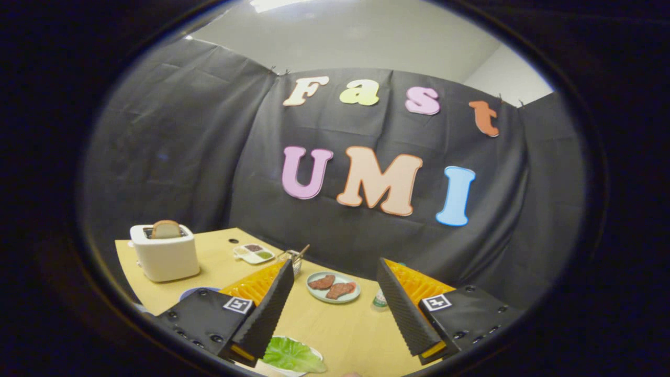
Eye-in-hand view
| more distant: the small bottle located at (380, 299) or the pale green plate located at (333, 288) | The pale green plate. |
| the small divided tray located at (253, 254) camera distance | 66cm. |
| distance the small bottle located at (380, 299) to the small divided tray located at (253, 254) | 57cm. |
